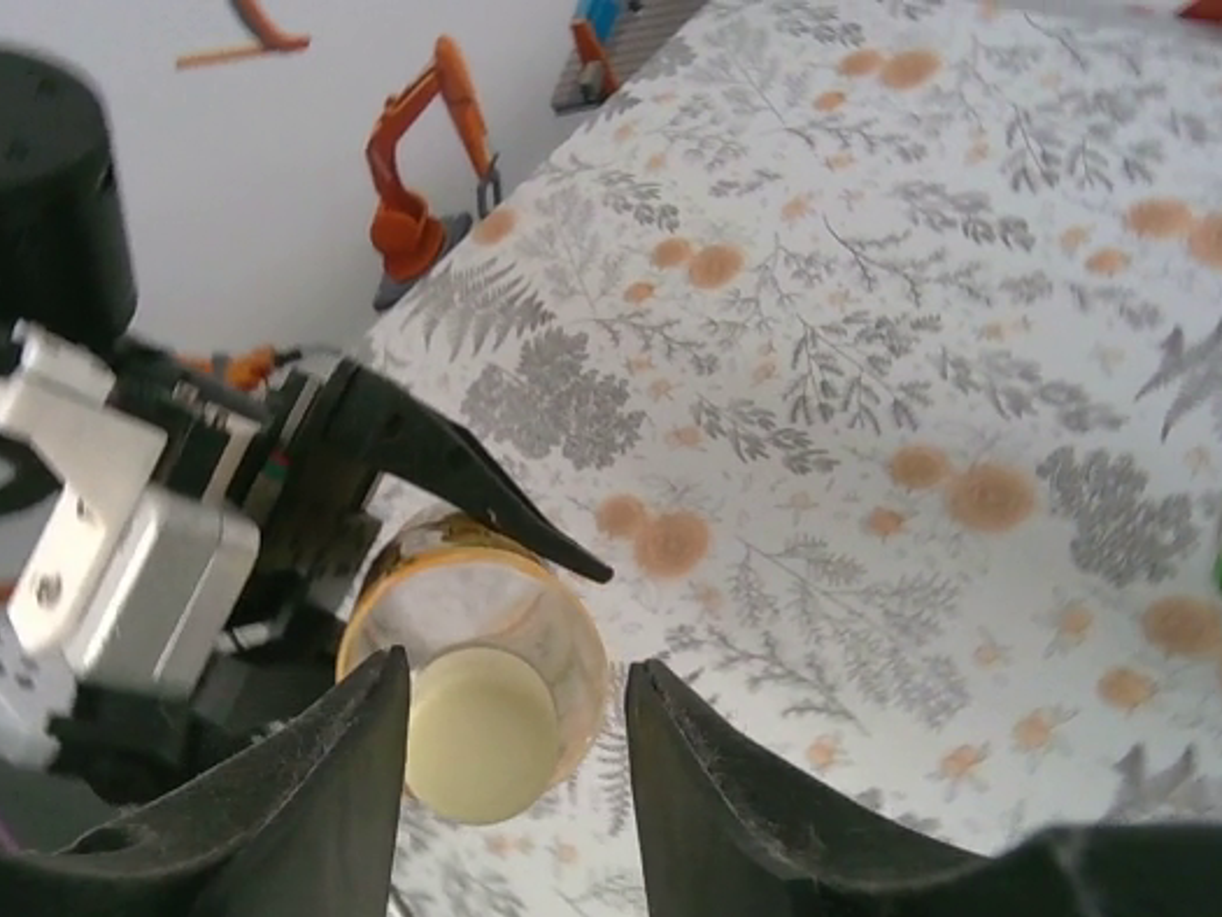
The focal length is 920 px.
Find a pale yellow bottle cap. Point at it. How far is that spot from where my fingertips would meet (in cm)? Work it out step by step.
Where the fingertips would meet: at (515, 673), depth ≈ 14.9 cm
Pale yellow bottle cap: at (482, 722), depth ≈ 16.6 cm
Forward = object depth - fingertip depth = 16.6 - 14.9 = 1.7 cm
Right of the fingertips ≈ -0.6 cm
Down from the fingertips ≈ 1.1 cm
Distance = √(forward² + right² + down²) = √(1.7² + (-0.6)² + 1.1²) = 2.1 cm
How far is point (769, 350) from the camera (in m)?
0.59
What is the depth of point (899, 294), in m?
0.56
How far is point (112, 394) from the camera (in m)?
0.17
